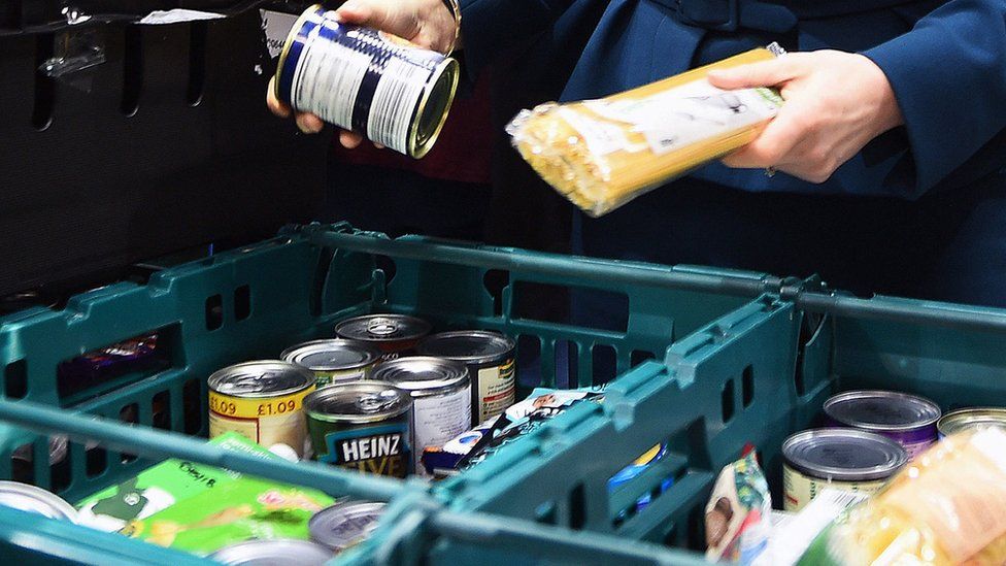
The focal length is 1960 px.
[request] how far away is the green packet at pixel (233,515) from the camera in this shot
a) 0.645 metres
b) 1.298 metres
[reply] b) 1.298 metres
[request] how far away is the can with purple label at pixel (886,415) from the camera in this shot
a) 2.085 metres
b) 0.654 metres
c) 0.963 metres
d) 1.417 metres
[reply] d) 1.417 metres
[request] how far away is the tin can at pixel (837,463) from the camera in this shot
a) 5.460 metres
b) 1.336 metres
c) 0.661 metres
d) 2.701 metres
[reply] b) 1.336 metres
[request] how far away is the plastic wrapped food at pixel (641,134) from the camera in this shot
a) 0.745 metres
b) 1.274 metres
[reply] b) 1.274 metres
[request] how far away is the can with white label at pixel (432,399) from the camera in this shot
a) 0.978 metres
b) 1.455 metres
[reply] b) 1.455 metres
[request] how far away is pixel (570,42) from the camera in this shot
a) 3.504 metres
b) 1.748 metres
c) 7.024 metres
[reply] b) 1.748 metres
